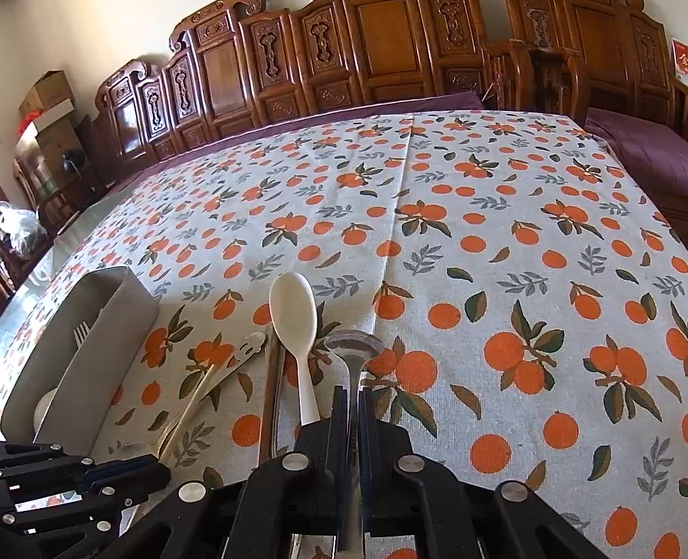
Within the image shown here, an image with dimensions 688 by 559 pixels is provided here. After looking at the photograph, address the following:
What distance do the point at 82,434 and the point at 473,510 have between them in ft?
0.904

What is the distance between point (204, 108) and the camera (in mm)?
1271

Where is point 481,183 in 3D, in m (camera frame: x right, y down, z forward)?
(0.142, -0.103, 0.313)

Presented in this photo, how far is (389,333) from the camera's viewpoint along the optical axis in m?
0.203

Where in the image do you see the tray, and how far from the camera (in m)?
(82, 351), 0.194 m

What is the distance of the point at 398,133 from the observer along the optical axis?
468 mm

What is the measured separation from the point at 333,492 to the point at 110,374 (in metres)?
0.248

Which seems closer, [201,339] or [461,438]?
[461,438]

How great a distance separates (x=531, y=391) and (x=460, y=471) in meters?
0.059

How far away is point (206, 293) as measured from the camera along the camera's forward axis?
0.284 m

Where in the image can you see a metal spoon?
(350,362)

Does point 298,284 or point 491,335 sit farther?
point 298,284

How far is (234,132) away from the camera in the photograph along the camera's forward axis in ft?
4.280

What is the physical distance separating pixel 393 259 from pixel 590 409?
0.177 m

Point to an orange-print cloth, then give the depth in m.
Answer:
(514, 276), 0.212 m

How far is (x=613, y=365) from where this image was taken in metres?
0.143

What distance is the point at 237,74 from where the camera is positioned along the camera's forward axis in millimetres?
1156

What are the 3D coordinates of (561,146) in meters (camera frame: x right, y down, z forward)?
(0.294, -0.193, 0.356)

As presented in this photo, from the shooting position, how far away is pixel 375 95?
107.9 centimetres

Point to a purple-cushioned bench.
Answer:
[675, 159]

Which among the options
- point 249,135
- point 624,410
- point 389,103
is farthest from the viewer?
point 249,135
